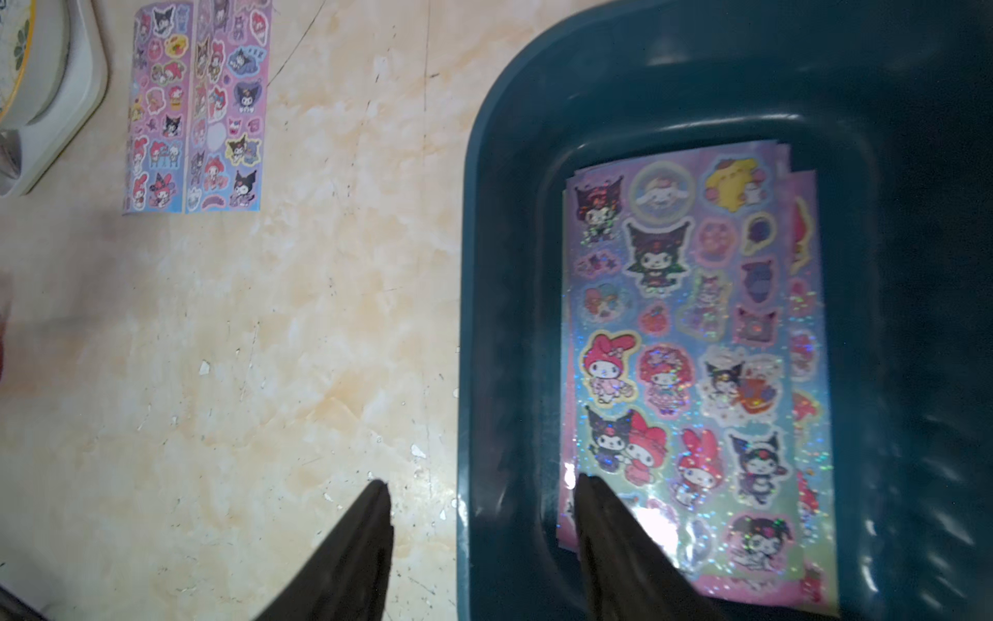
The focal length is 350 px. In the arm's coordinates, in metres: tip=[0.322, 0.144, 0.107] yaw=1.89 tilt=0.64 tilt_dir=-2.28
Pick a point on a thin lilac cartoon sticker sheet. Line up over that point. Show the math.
Thin lilac cartoon sticker sheet: pixel (677, 404)
Going straight down, the gripper lands at: (547, 418)
Error right in the picture ≈ 0.058 m
Error up in the picture ≈ 0.012 m
Picture right, in the arm's axes = (cos(yaw), sin(yaw)) = (cos(1.89), sin(1.89)) = (-0.314, 0.949)
Picture up, in the arm's axes = (-sin(yaw), cos(yaw)) = (-0.949, -0.314)
Move = error right × picture right + error up × picture up = 0.058 × (-0.314, 0.949) + 0.012 × (-0.949, -0.314) = (-0.030, 0.051) m
New position = tip + move = (0.322, 0.144) + (-0.030, 0.051) = (0.292, 0.195) m
Distance to move = √((-0.030)² + 0.051²) = 0.059 m
Already lined up (within 0.02 m)? 0.059 ≥ 0.02, so no
